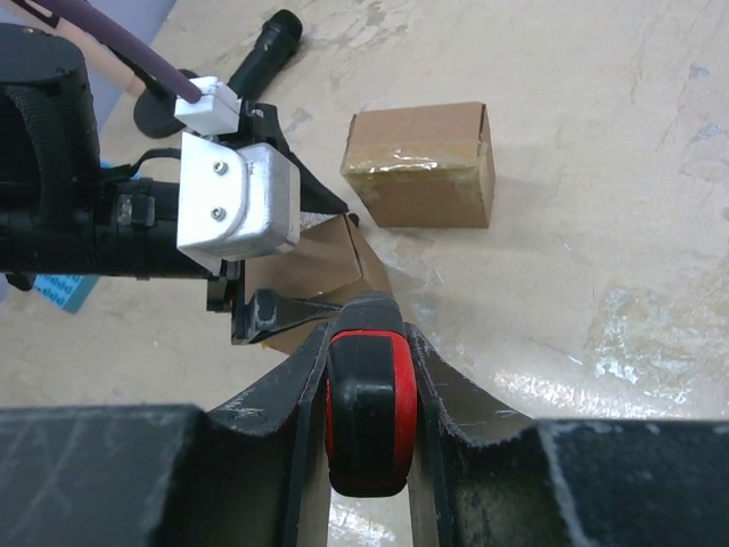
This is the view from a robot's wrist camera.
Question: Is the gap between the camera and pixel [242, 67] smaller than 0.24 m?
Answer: No.

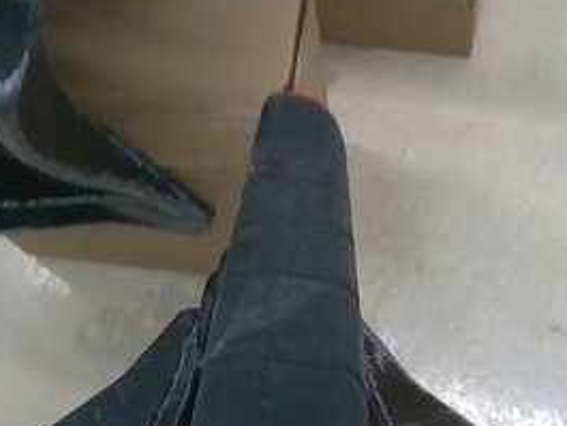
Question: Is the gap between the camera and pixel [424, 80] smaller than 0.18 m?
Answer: No.

